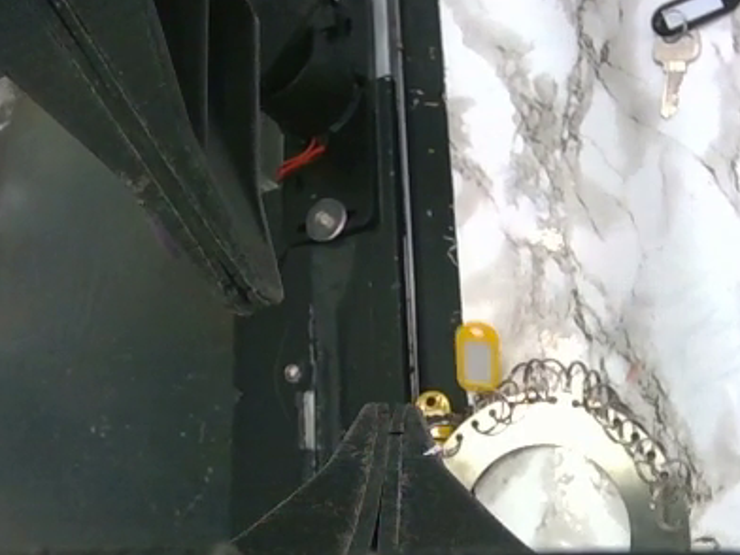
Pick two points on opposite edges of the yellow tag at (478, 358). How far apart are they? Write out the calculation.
Actual size ~ 3.8 cm
Opposite edges: (478, 323), (478, 391)
Size in pixels = 391 - 323 = 68 px
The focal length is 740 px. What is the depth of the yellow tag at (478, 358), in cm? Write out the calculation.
Depth = focal length * actual size / size in pixels = 740 * 3.8 / 68 = 41.4 cm
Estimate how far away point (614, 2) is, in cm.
43.6
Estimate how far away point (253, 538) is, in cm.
8.3
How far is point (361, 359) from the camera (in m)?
0.450
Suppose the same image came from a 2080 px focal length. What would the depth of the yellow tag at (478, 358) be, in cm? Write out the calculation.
Depth = focal length * actual size / size in pixels = 2080 * 3.8 / 68 = 116.2 cm
